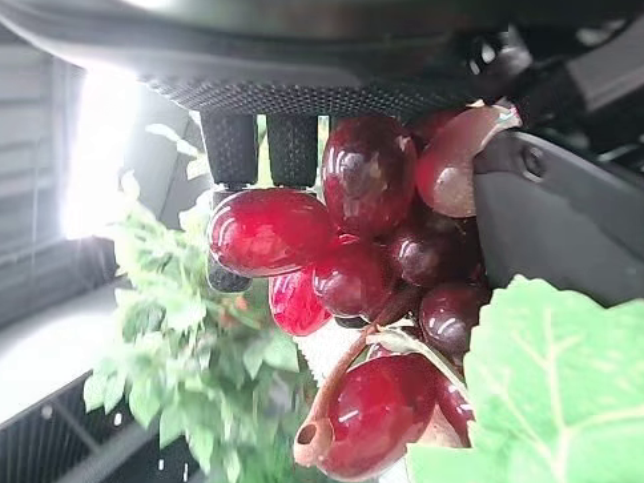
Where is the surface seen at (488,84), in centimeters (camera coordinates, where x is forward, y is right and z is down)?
(6.2, 2.5, -2.4)

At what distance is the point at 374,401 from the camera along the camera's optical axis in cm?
11.3

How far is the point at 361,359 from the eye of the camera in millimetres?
125

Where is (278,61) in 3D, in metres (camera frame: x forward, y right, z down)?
(0.058, -0.006, -0.026)

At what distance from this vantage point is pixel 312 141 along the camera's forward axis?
0.417 feet

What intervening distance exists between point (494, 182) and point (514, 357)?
0.029 m

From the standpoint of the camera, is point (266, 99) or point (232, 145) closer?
point (266, 99)

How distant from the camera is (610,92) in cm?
5.2

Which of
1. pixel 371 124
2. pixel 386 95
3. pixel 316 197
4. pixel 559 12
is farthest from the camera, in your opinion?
pixel 316 197

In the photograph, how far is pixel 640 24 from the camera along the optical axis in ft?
0.164

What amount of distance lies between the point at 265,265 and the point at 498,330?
0.219 ft

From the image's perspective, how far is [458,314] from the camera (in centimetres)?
10.5

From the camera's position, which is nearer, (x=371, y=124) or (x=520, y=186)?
(x=520, y=186)

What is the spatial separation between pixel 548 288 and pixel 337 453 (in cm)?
7.7

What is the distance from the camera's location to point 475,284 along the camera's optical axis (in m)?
0.109

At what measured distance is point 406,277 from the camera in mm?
117

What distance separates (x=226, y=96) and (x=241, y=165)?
4.6 centimetres

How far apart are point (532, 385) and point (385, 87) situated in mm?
54

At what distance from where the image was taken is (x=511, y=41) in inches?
2.10

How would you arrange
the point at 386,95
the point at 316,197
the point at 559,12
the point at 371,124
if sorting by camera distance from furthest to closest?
1. the point at 316,197
2. the point at 371,124
3. the point at 386,95
4. the point at 559,12

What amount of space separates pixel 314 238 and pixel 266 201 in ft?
0.059

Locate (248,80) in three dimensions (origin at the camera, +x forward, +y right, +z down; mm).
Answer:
(64, -12, -25)

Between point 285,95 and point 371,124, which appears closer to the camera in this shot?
point 285,95
